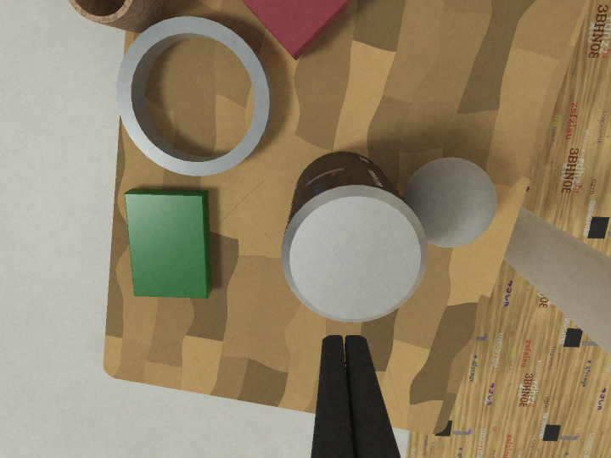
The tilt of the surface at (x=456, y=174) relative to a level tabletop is 50 degrees.
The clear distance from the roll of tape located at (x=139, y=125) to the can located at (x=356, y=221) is 3.5 cm.
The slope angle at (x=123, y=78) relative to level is 0 degrees.
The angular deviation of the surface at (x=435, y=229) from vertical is 53 degrees.
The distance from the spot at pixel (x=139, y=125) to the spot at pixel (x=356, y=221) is 16.5 cm.
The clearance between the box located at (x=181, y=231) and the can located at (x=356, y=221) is 6.0 cm.
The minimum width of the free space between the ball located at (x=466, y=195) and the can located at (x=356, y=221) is 0.5 cm.
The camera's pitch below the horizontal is 73 degrees.
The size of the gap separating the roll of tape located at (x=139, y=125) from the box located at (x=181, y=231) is 1.4 cm.
